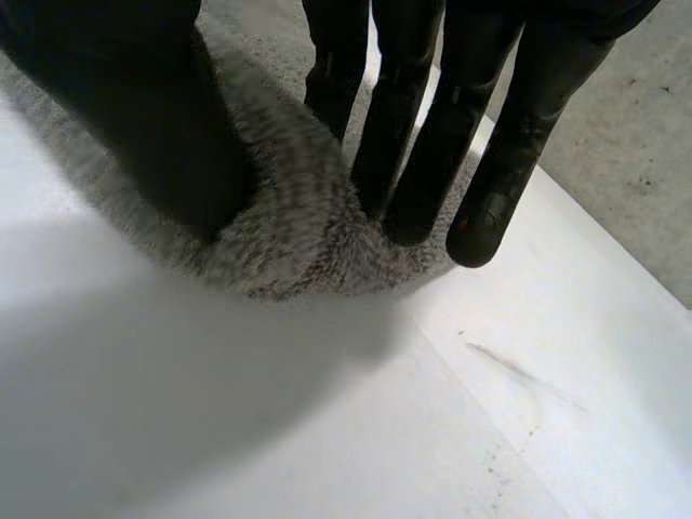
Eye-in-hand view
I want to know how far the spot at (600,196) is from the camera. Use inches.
23.6 inches

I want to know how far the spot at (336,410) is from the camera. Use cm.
13.1 centimeters

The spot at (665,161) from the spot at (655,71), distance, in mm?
115 millimeters

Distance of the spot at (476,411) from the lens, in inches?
6.6 inches

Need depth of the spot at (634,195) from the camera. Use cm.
57.6 centimeters

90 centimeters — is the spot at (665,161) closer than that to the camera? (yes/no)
Yes

